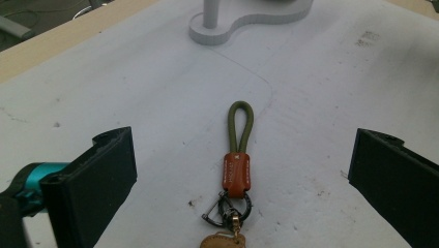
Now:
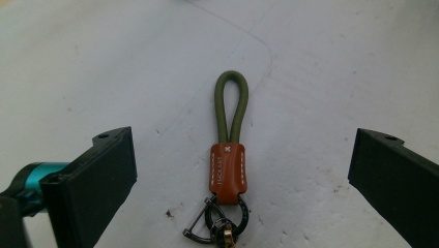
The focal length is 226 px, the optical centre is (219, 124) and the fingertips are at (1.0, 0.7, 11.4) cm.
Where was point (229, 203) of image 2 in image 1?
[237, 196]
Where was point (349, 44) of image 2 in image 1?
[333, 86]
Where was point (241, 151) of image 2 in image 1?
[247, 159]
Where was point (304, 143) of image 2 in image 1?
[296, 157]
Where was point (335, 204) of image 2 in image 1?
[319, 204]
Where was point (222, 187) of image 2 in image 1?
[232, 184]
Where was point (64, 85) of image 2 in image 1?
[114, 105]
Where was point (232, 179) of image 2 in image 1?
[240, 179]
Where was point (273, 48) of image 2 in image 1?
[274, 85]
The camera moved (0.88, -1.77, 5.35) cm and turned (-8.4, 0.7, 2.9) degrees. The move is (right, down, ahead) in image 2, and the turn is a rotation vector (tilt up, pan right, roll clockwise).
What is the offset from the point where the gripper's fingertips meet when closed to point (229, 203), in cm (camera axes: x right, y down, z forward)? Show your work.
Same point in image 1: (237, 196)
Lens distortion: small
With the camera's turn undone = (237, 196) rotated by (8.4, -0.7, -2.9) degrees = (236, 160)
Shift in y = 160 - 203 = -43 px
Pixels from centre = 160 - 124 = 36 px
Depth = (focal length · move down - pixels from centre · move ahead) / shift = (226 · (-1.77) - 36 · 5.35) / (-43) = (-400.02 - 192.6) / (-43) = -592.62 / (-43) = 13.8 cm
Right of the camera = (x - centre x) · depth / focal length = (229 - 219) · 13.8 / 226 = 0.6 cm
Down from the camera = (y - centre y) · depth / focal length = (203 - 124) · 13.8 / 226 = 4.8 cm
From the fingertips = (right, down, depth) - fingertips = (0.6, 4.8, 13.8) - (1.0, 0.7, 11.4) = (-0.4, 4.1, 2.4) cm
Between the fingers? no
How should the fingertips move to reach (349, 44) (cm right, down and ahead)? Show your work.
Same point in image 1: (333, 86)
Lens distortion: small
With the camera's turn undone = (333, 86) rotated by (8.4, -0.7, -2.9) degrees = (331, 45)
Shift in x = 331 - 349 = -18 px
Pixels from centre = 331 - 219 = 112 px
Depth = (focal length · move right - pixels from centre · move ahead) / shift = (226 · 0.88 - 112 · 5.35) / (-18) = (198.88 - 599.2) / (-18) = -400.32 / (-18) = 22.2 cm
Right of the camera = (x - centre x) · depth / focal length = (349 - 219) · 22.2 / 226 = 12.8 cm
Down from the camera = (y - centre y) · depth / focal length = (44 - 124) · 22.2 / 226 = -7.9 cm
From the fingertips = (right, down, depth) - fingertips = (12.8, -7.9, 22.2) - (1.0, 0.7, 11.4) = (11.8, -8.6, 10.8) cm
Between the fingers? no
